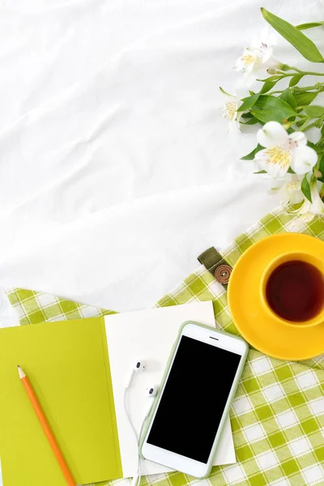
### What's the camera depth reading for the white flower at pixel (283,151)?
70.4 centimetres

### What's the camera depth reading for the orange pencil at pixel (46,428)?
81.9 centimetres

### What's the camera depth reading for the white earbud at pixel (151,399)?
82.6 centimetres

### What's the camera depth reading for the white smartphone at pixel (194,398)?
82.4 centimetres

